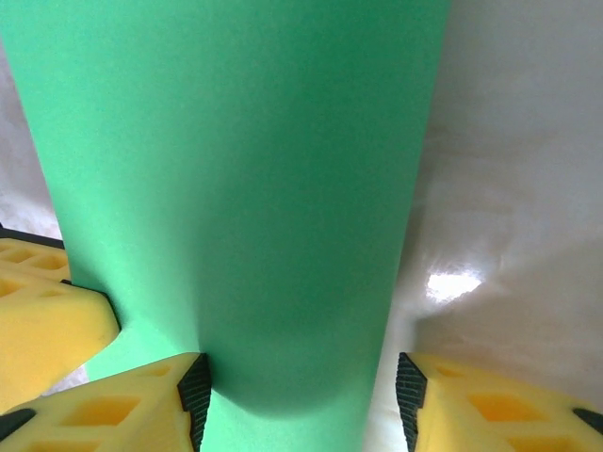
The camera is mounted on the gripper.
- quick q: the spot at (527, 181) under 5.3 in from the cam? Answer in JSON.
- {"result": true}
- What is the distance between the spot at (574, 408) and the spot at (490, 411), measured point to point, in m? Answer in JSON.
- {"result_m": 0.014}
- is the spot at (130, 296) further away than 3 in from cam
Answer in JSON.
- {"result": true}
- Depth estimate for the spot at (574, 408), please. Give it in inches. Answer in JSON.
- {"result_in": 2.5}
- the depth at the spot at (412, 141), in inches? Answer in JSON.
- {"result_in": 2.8}
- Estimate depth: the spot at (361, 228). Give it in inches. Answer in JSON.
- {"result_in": 3.0}
